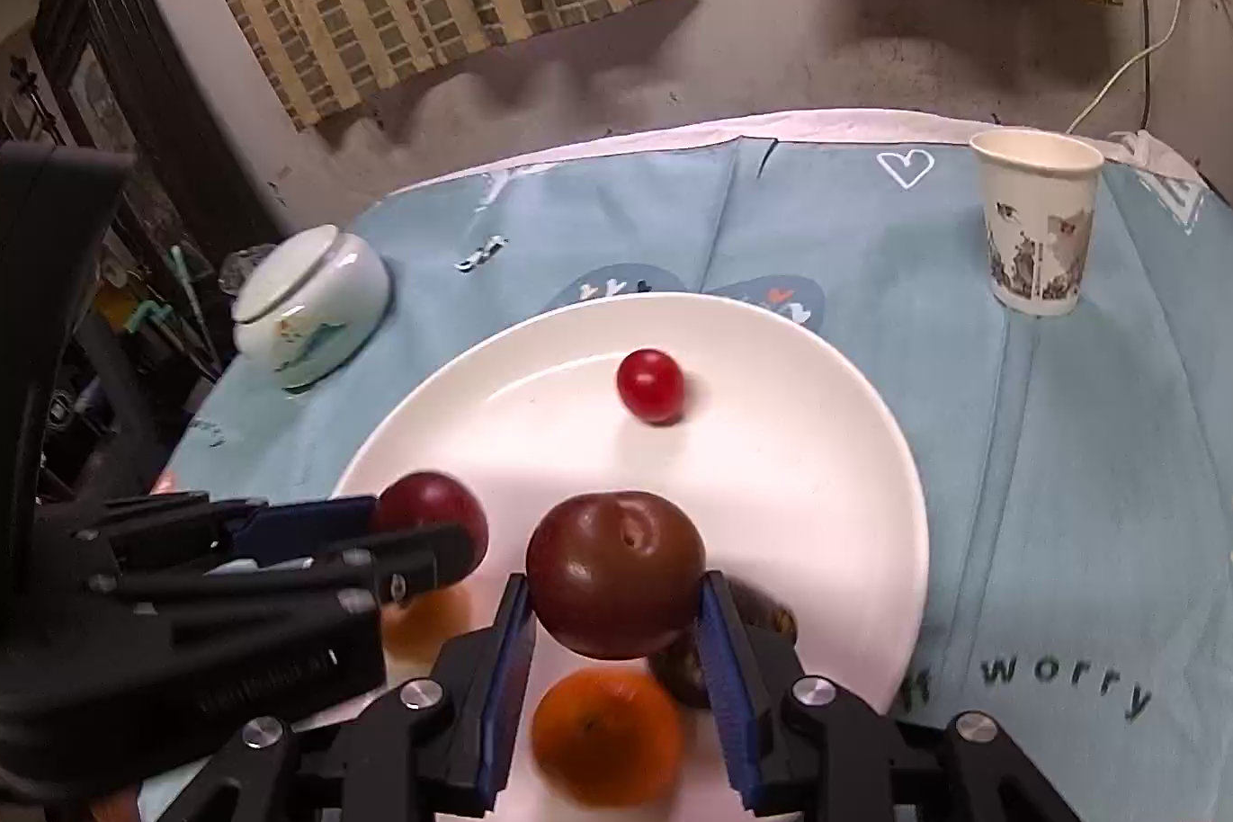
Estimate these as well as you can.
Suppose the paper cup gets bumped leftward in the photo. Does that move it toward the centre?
Yes
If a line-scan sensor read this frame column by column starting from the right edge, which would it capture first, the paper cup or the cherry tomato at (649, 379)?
The paper cup
